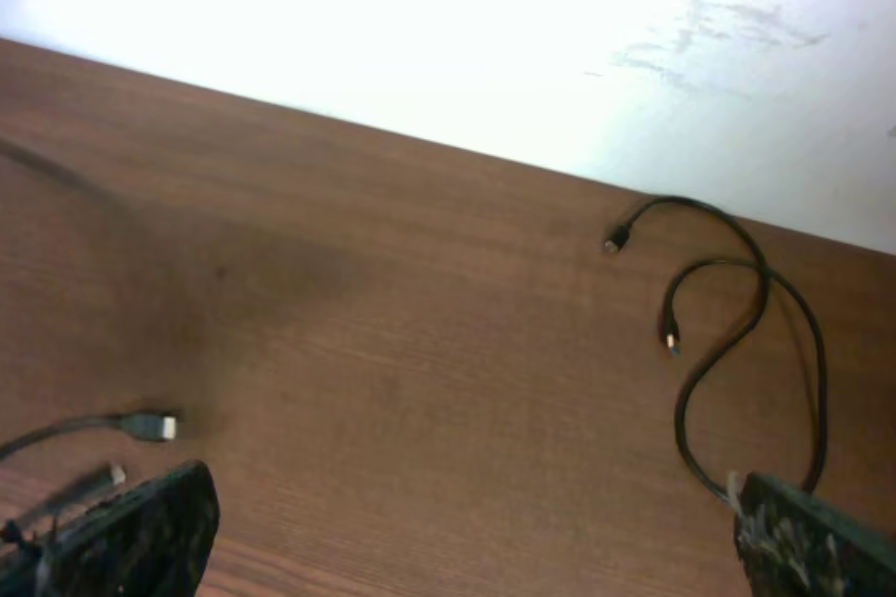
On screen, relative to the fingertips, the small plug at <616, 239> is higher.
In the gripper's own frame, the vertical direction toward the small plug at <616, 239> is down.
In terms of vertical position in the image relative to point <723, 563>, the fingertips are further up.
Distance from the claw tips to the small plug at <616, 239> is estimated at 43.6 cm.
